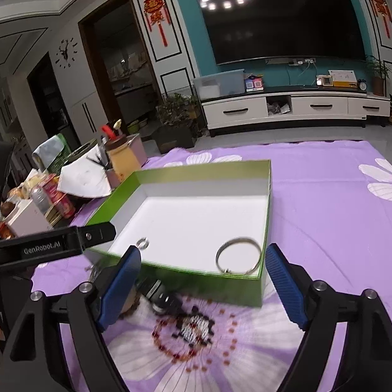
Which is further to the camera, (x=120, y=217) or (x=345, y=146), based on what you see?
(x=345, y=146)

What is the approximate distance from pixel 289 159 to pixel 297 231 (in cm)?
21.7

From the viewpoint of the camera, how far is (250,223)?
293 mm

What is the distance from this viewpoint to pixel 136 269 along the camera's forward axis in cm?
10.8

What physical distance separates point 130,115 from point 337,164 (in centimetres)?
332.6

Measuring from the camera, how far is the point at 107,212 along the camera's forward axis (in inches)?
13.03

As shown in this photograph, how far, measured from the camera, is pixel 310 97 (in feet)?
4.521

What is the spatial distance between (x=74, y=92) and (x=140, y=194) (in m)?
2.899

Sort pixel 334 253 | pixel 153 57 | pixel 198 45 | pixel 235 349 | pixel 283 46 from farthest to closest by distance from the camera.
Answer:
pixel 153 57 > pixel 198 45 > pixel 283 46 > pixel 334 253 > pixel 235 349

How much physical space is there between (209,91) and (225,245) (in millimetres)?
1737

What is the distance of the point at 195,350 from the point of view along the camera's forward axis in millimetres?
162

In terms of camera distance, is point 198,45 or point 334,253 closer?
point 334,253

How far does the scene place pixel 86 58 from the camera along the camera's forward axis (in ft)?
5.974

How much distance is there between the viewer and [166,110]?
75.35 inches

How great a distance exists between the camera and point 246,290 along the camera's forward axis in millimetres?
162

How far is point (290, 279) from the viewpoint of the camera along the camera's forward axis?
7.8cm

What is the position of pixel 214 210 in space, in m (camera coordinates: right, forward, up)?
(0.031, 0.341, -0.025)

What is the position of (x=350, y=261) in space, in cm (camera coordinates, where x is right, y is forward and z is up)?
(19.8, 18.1, -8.5)

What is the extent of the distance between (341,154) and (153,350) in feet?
1.737

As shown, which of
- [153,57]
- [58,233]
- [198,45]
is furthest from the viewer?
[153,57]

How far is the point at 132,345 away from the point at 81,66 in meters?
3.034

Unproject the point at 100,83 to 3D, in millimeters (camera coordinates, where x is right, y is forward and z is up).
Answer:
(-1329, 2106, 1533)

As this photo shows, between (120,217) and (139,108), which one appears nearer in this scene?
(120,217)
